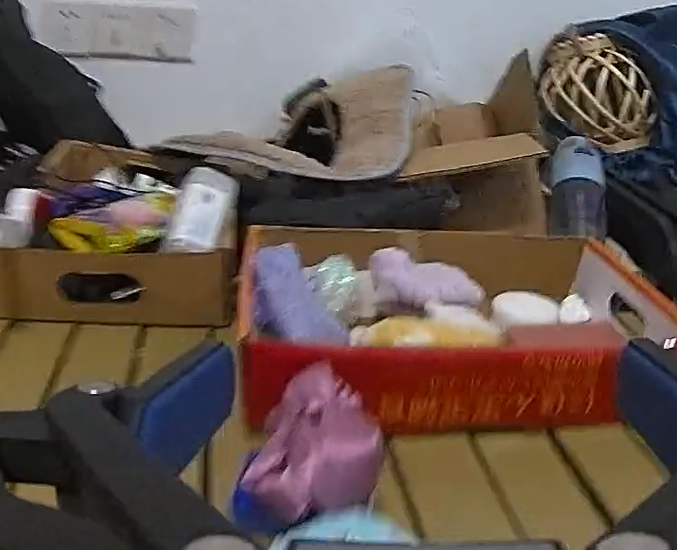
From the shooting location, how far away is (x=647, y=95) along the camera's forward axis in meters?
1.008

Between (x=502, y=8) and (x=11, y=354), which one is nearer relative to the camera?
(x=11, y=354)

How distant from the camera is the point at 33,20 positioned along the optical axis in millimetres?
1030

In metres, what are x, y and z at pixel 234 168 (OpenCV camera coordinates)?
(-0.122, -0.122, 0.817)

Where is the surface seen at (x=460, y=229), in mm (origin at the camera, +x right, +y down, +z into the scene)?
(143, -53, 822)

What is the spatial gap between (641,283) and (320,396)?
12.43 inches

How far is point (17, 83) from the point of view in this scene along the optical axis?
841 millimetres

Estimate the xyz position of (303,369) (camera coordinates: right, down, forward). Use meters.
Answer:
(-0.022, 0.059, 0.436)

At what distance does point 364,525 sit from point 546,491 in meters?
0.149

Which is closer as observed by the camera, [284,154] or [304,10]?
[284,154]

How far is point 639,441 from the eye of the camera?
46.4 cm

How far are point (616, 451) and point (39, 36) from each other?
1036mm

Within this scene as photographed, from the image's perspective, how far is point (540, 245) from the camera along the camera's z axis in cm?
66.4

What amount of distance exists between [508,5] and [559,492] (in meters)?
0.924

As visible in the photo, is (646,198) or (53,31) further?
(53,31)

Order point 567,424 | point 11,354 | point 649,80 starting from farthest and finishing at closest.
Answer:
point 649,80, point 11,354, point 567,424

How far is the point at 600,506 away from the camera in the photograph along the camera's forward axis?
40.7 centimetres

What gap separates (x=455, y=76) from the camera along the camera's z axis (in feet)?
3.759

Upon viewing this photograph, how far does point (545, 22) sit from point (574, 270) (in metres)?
0.638

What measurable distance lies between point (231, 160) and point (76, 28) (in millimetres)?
465

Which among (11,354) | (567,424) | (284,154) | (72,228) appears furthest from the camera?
(284,154)

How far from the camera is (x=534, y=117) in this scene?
0.823m

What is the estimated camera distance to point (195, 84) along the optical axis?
110.6 cm
